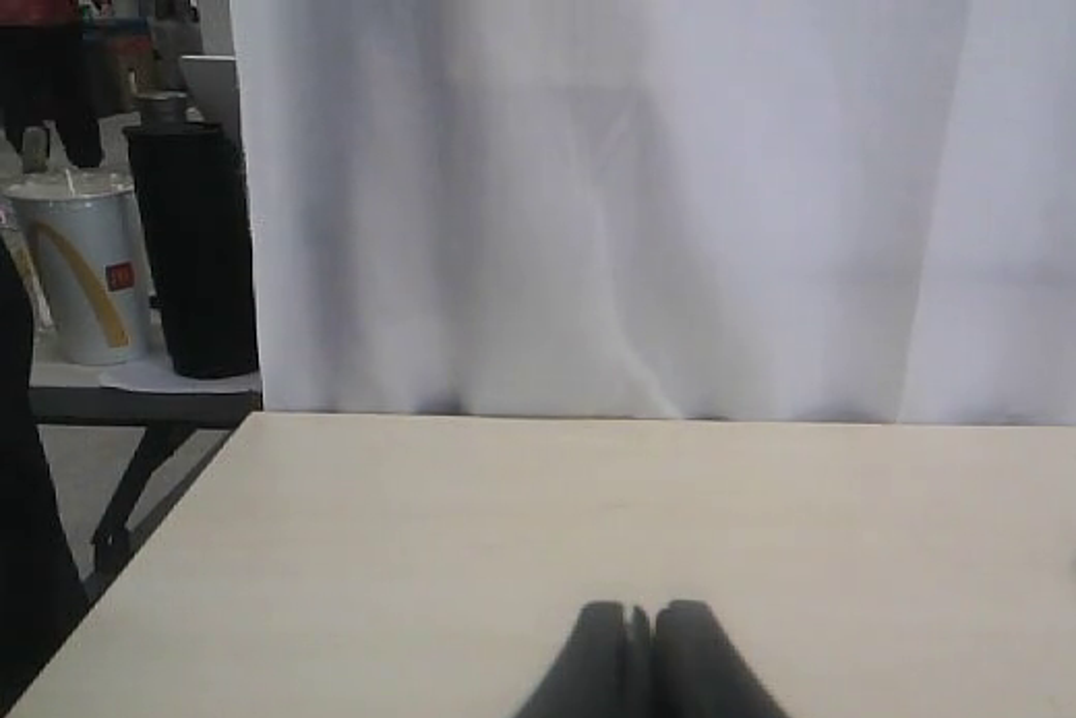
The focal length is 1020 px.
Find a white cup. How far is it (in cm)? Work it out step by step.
Pixel: (75, 222)
Edge pixels: (64, 173), (90, 362)
Apparent span = sqrt((90 - 64)^2 + (362 - 173)^2) = 191 px
True span: about 15.1 cm
Distance = focal length * true span / apparent span = 1020 * 15.1 / 191 = 80.6 cm
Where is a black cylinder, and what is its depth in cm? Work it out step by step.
Pixel: (187, 164)
Edge pixels: (178, 124), (225, 374)
Apparent span = sqrt((225 - 178)^2 + (374 - 124)^2) = 254 px
True span: about 19.5 cm
Distance = focal length * true span / apparent span = 1020 * 19.5 / 254 = 78.3 cm
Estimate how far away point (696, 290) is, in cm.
65.2
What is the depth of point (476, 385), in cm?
67.7
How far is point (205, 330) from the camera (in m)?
0.817
